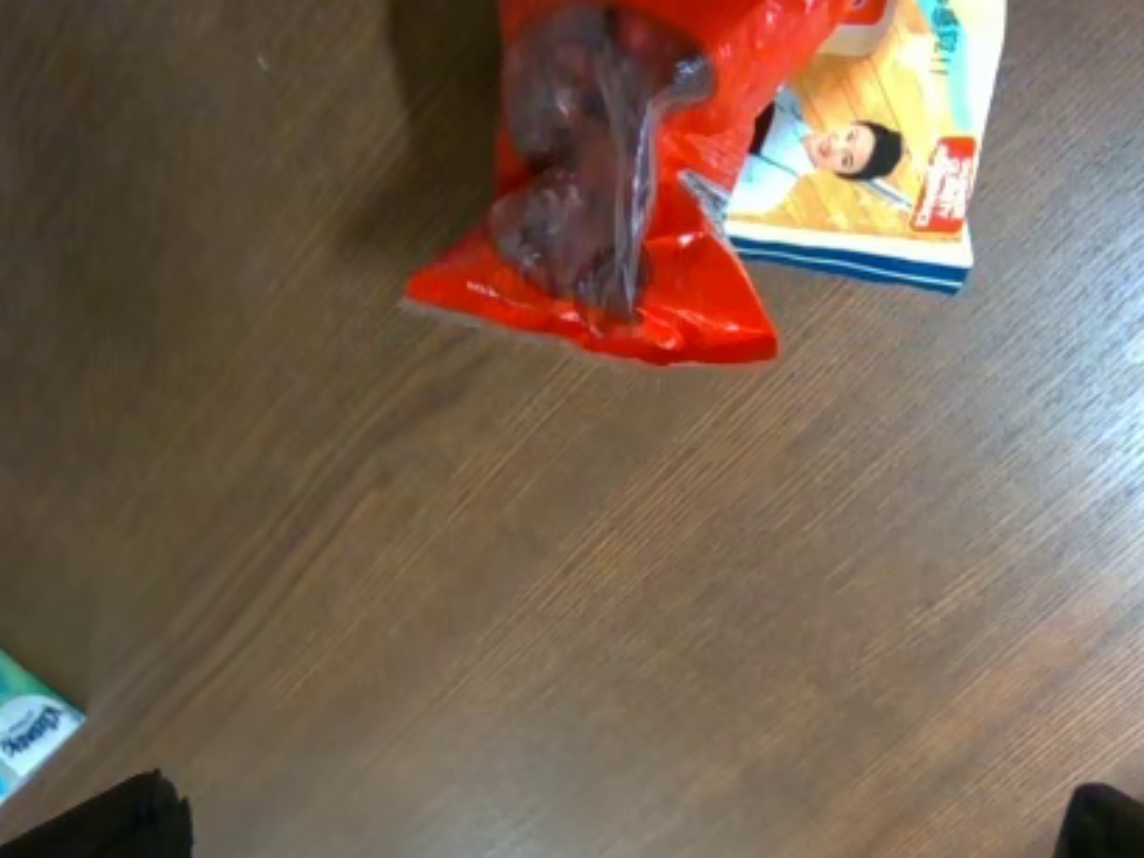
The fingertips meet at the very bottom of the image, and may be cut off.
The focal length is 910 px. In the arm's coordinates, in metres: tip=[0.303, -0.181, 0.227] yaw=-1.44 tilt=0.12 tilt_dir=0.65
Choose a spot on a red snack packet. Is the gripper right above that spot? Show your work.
Red snack packet: at (591, 264)
Going straight down, the gripper lands at: (662, 380)
Offset right in the image ≈ -0.017 m
Offset up in the image ≈ 0.045 m
Image right, in the arm's axes = (cos(yaw), sin(yaw)) = (cos(-1.44), sin(-1.44)) = (0.130, -0.991)
Image up, in the arm's axes = (-sin(yaw), cos(yaw)) = (0.991, 0.130)
Move = offset right × image right + offset up × image up = -0.017 × (0.130, -0.991) + 0.045 × (0.991, 0.130) = (0.042, 0.023) m
Target = tip + move = (0.303, -0.181) + (0.042, 0.023) = (0.345, -0.158) m
Length of the move = √(0.042² + 0.023²) = 0.048 m
Lined up (within 0.02 m)? 0.048 ≥ 0.02, so no
